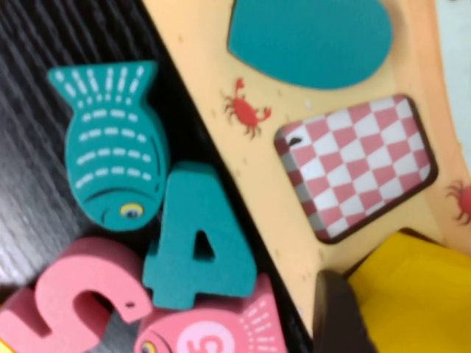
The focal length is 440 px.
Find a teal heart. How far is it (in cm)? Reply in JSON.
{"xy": [322, 44], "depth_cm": 9.5}
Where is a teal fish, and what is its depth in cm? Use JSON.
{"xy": [116, 145], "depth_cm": 9.8}
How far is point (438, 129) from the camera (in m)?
0.106
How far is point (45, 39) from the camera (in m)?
0.101
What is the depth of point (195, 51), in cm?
9.9
